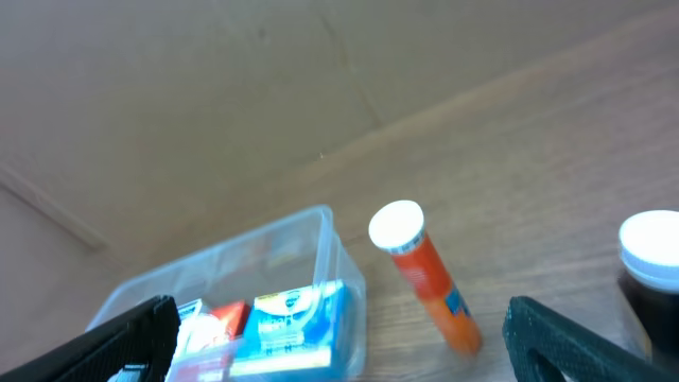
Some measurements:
If a robot misplaced the orange tube onto the dark bottle at (653,253)'s location, which direction in the image fixes it, left or right?
Left
Which side edge of the image is the orange tube not nearer to than the dark bottle at (653,253), left or right?
Right
Under the convention that brightness falls off with distance from the lens in a depth image, which object shows up more brightly, the orange tube or the dark bottle at (653,253)?
The dark bottle
